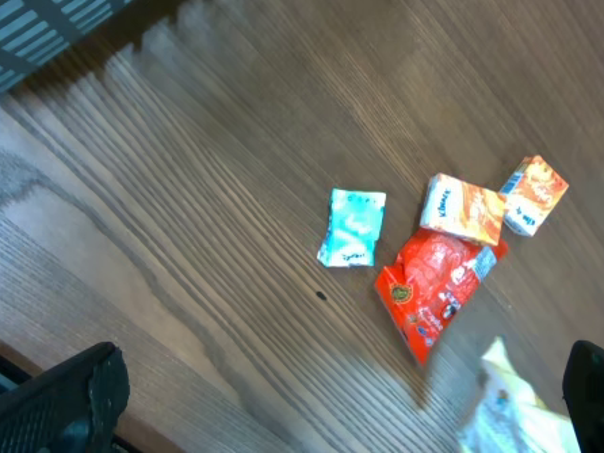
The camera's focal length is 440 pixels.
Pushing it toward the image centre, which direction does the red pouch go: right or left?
Left
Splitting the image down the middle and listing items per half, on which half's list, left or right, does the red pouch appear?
Right
